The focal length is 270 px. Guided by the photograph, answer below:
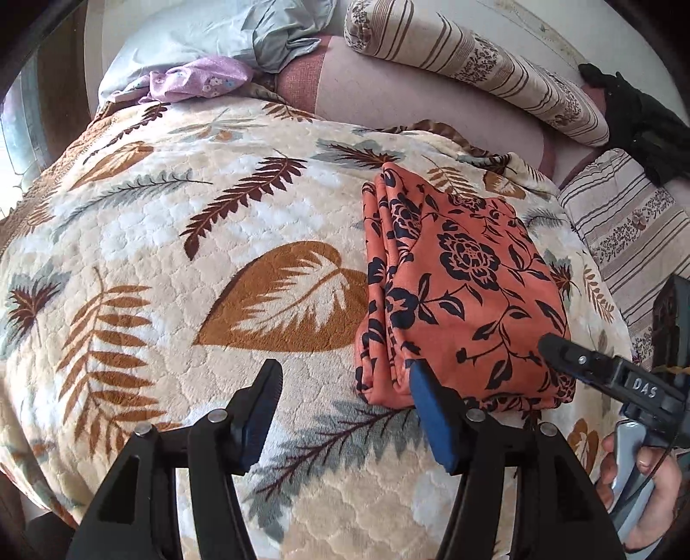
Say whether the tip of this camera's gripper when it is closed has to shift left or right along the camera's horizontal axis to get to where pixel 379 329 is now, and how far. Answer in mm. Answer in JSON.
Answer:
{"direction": "right", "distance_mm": 25}

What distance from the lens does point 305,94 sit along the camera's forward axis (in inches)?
17.42

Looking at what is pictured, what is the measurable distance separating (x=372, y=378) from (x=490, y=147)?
622mm

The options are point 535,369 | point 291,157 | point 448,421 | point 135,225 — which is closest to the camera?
point 448,421

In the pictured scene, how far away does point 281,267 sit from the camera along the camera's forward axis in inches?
9.13

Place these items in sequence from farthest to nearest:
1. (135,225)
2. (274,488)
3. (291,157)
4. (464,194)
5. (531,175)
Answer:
(531,175) > (464,194) > (291,157) > (135,225) > (274,488)

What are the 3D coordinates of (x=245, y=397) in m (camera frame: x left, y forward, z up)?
(0.036, 0.087, -0.037)

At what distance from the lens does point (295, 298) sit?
0.715 feet

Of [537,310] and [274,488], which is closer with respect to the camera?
[274,488]

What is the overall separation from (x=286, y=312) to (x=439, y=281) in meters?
0.124

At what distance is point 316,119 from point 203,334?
464 millimetres

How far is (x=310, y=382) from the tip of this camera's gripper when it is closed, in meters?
0.060

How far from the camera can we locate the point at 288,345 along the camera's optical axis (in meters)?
0.192

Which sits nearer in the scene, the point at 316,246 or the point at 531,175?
the point at 316,246

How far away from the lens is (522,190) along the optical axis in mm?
501

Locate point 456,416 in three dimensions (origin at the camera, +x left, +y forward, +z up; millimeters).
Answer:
(-38, 78, -41)

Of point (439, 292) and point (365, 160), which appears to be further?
point (365, 160)

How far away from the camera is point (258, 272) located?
0.224 m

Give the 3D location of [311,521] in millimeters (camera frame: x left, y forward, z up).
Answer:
(21, 122, -144)

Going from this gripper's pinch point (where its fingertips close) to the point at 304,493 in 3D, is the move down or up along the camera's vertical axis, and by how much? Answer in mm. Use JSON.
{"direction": "down", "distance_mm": 90}

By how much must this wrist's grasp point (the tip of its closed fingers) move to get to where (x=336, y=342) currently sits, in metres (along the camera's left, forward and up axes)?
(0.005, 0.072, -0.001)

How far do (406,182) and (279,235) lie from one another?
14.4cm

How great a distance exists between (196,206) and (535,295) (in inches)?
14.89

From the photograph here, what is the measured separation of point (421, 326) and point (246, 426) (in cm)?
13.2

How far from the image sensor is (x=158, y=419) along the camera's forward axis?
13.4 centimetres

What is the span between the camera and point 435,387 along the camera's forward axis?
0.311 feet

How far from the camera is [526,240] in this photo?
278 millimetres
